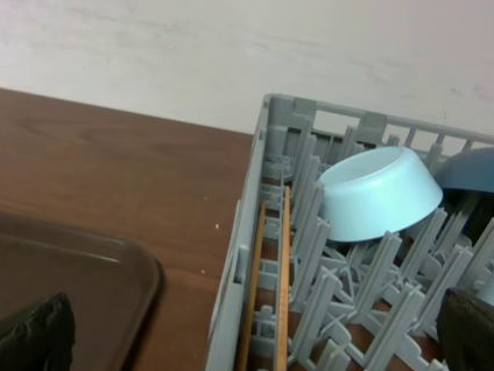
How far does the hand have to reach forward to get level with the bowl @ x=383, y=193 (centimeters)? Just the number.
21.2
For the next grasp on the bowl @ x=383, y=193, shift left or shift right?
right
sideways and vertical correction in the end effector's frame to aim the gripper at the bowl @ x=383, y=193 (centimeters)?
right by 11.2, then down by 6.5
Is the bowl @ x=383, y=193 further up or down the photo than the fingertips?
up
